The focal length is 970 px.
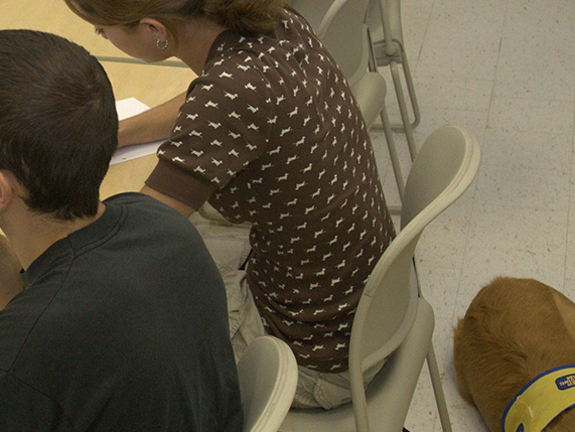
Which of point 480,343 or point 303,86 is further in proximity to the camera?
point 480,343

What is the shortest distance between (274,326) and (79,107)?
0.68m

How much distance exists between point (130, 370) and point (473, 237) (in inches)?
74.0

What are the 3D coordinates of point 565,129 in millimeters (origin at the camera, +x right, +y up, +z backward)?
(924, 287, -3241)

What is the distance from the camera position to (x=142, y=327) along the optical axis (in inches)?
41.1

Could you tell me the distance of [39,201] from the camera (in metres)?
1.11

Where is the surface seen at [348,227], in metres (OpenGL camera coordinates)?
(0.10, -0.02, -1.55)

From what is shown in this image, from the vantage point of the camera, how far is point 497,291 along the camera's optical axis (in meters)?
2.17

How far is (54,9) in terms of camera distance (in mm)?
2254

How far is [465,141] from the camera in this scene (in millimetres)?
1503

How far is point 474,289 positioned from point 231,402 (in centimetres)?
148

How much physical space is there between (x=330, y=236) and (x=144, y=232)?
0.47m

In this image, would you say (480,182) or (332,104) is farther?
(480,182)

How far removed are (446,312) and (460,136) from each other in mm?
1064

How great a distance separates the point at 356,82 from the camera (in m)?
2.38

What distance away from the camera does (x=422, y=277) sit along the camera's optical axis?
2636mm

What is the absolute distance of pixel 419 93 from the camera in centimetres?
345

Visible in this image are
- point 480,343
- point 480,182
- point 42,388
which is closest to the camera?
point 42,388

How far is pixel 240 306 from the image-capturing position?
1668 millimetres

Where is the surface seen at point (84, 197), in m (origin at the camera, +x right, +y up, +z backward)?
(-0.23, 0.02, -1.13)

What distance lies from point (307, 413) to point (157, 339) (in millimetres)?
616

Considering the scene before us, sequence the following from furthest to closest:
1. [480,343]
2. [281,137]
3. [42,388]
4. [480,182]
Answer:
[480,182], [480,343], [281,137], [42,388]

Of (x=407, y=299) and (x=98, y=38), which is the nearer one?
(x=407, y=299)
